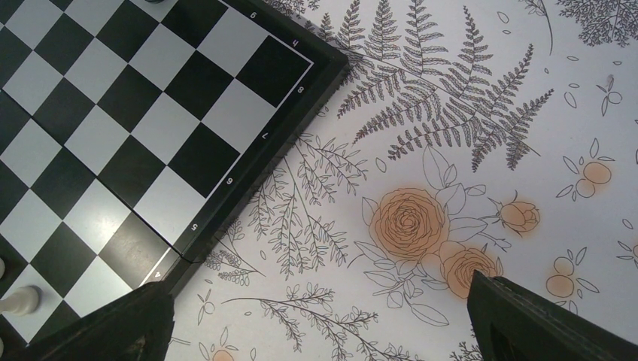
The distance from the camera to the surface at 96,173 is 18.9 centimeters.
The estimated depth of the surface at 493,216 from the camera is 17.0 centimeters.
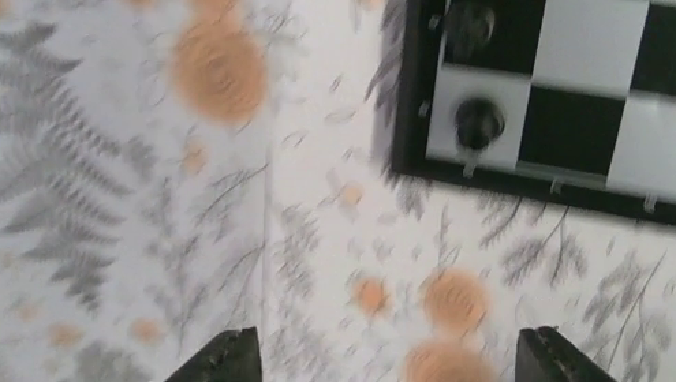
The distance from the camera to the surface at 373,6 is 22.3 centimeters.
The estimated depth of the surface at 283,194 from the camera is 26.8 centimeters.
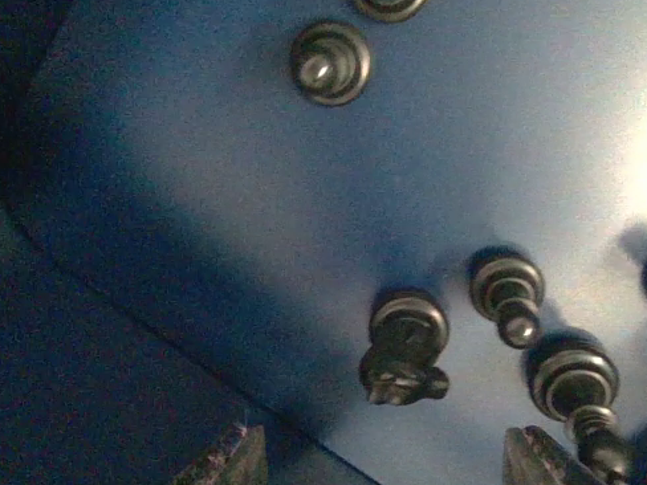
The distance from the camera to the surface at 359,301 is 13.0 centimeters.
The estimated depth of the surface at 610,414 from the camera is 10.7 centimeters.
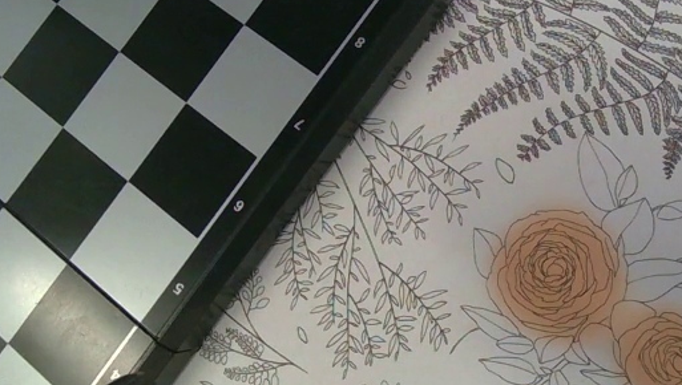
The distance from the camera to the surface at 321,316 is 18.8 centimeters.
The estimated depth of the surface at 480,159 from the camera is 18.0 centimeters.
